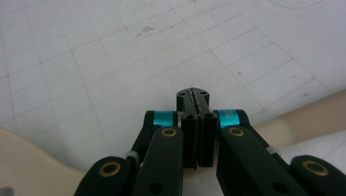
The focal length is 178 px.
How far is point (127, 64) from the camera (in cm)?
13.3
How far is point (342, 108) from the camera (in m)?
0.095
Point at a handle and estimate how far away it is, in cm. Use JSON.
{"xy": [301, 113], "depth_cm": 9.5}
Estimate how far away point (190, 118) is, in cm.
7.2
